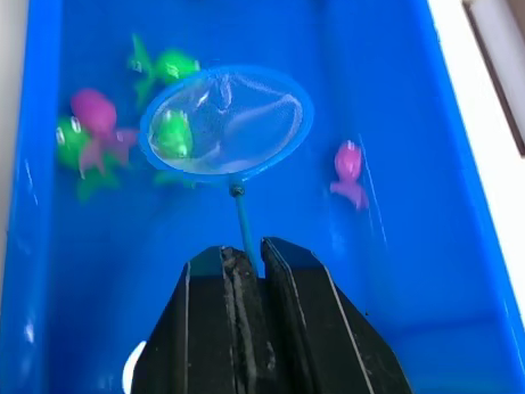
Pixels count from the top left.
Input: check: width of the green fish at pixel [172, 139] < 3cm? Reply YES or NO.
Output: YES.
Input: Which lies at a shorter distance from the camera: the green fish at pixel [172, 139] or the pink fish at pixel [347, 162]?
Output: The green fish.
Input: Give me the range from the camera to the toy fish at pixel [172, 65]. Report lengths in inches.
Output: 9in.
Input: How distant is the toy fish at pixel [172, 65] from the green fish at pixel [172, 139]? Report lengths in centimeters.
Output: 6cm.
